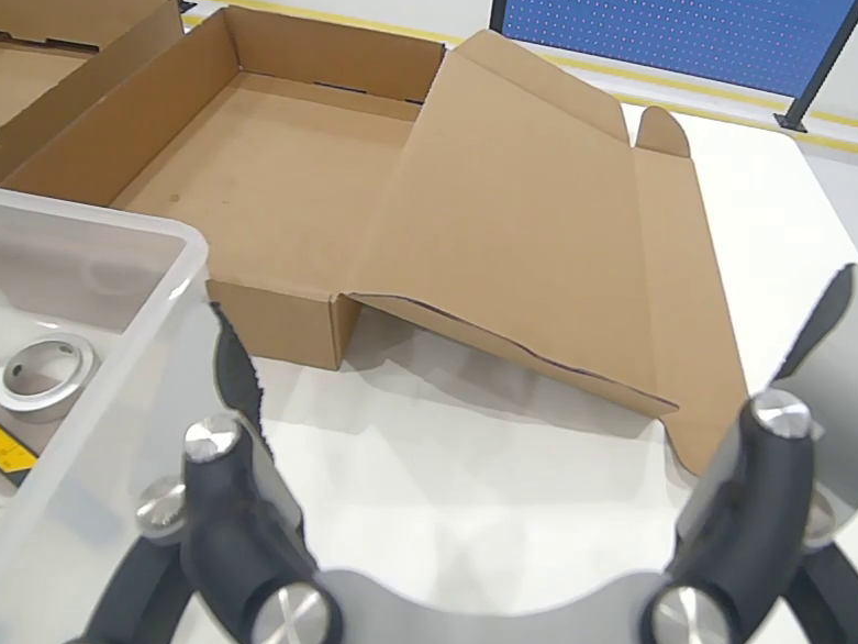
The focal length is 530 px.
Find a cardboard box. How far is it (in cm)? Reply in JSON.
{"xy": [500, 217], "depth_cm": 36.0}
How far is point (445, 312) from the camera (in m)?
0.27
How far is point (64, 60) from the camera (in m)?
0.49
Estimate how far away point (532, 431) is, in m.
0.31
